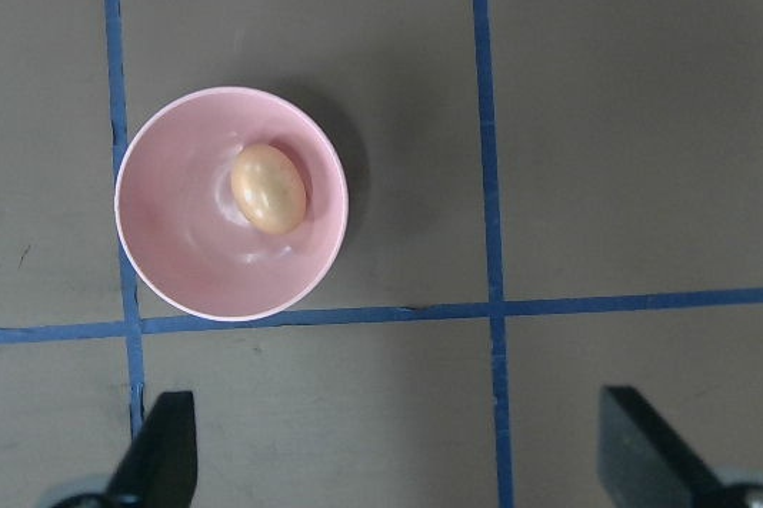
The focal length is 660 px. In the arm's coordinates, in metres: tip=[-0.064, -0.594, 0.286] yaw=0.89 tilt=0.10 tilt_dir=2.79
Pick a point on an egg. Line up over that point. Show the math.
Egg: at (269, 190)
Where the gripper would land: (374, 252)
Error right in the image ~ -0.063 m
Error up in the image ~ 0.043 m
Image right, in the arm's axes = (cos(yaw), sin(yaw)) = (cos(0.89), sin(0.89)) = (0.629, 0.777)
Image up, in the arm's axes = (-sin(yaw), cos(yaw)) = (-0.777, 0.629)
Move = error right * image right + error up * image up = -0.063 * (0.629, 0.777) + 0.043 * (-0.777, 0.629) = (-0.073, -0.022) m
New position = tip + move = (-0.064, -0.594) + (-0.073, -0.022) = (-0.137, -0.616) m
Length of the move = sqrt((-0.073)**2 + (-0.022)**2) = 0.076 m
Lined up to begin with (within 0.02 m)? 0.076 >= 0.02, so no
